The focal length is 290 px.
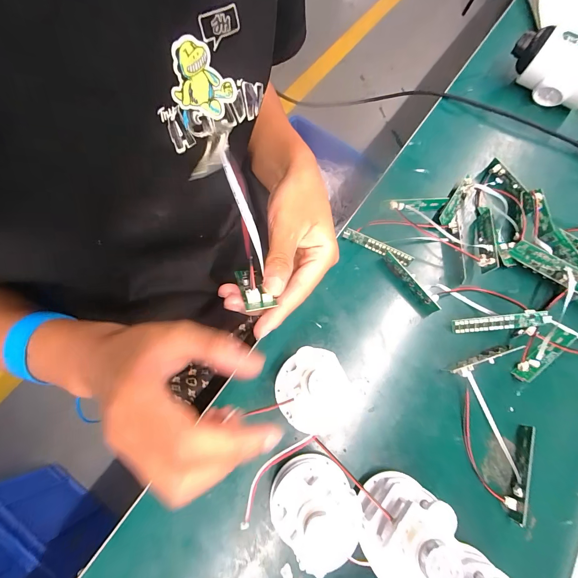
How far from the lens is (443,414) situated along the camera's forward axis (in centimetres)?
28.8

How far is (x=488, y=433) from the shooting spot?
28.3cm

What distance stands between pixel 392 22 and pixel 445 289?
2059 millimetres

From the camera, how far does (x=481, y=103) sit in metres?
0.448

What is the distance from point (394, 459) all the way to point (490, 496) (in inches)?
3.58

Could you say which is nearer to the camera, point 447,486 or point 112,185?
point 112,185

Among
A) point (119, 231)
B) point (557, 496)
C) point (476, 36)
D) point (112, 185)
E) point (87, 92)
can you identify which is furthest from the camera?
point (476, 36)

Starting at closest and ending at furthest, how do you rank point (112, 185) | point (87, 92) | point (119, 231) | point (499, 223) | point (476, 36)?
point (87, 92)
point (112, 185)
point (119, 231)
point (499, 223)
point (476, 36)

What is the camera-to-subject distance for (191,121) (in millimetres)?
229

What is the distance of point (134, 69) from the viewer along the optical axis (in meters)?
0.180

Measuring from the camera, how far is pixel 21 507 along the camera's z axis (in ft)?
2.349

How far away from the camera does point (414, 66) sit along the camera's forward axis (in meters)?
1.605

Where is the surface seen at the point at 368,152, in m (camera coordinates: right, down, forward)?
(0.409, -0.703, 1.483)

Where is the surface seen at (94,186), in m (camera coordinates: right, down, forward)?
(-0.139, -0.073, 0.207)

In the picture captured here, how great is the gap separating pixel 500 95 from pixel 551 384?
17.05 inches

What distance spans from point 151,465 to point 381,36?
7.249 ft

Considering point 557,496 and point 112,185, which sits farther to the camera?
point 557,496

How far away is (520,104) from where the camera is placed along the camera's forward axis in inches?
17.97

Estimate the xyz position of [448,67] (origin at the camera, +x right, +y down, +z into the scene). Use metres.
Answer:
(0.884, -1.224, 1.596)

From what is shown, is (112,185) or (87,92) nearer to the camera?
(87,92)

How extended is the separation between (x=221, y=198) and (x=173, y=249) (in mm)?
72

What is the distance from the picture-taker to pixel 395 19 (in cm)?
165.7

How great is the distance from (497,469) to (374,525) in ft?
0.465
